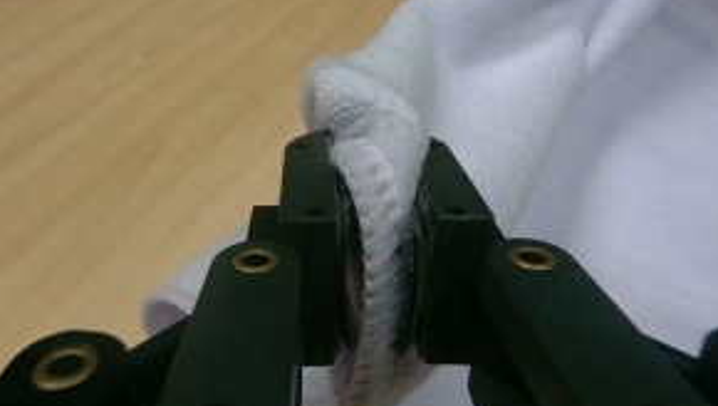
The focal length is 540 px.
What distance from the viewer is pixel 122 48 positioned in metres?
0.31

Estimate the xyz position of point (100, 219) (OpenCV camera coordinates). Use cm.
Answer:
(-11.8, 0.7, 23.8)

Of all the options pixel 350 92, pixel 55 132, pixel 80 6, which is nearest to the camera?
pixel 350 92

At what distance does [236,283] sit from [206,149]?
0.661ft

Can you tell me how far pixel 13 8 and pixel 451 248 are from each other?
1.247ft

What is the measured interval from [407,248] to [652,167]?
0.630 feet

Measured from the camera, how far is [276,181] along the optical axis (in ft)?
0.81

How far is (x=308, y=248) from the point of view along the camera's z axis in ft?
0.27

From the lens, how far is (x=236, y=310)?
2.59 inches

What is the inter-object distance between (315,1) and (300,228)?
10.99 inches

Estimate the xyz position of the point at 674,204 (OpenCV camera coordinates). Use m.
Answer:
(0.132, 0.000, 0.233)

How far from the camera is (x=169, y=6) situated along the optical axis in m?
0.33

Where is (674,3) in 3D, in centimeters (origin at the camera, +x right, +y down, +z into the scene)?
(18.0, -11.4, 31.4)

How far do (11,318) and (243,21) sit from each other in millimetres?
205

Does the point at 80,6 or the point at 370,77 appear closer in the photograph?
the point at 370,77

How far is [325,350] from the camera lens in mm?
89

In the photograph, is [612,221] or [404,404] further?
[612,221]

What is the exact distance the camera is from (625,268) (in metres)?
0.21

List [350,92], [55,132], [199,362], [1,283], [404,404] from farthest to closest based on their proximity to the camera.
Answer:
[55,132] → [1,283] → [404,404] → [350,92] → [199,362]

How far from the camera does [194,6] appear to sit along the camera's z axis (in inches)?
13.04

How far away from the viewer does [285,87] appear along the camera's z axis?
28.4 centimetres

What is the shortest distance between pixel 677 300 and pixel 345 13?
226mm

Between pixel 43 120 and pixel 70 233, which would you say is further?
pixel 43 120
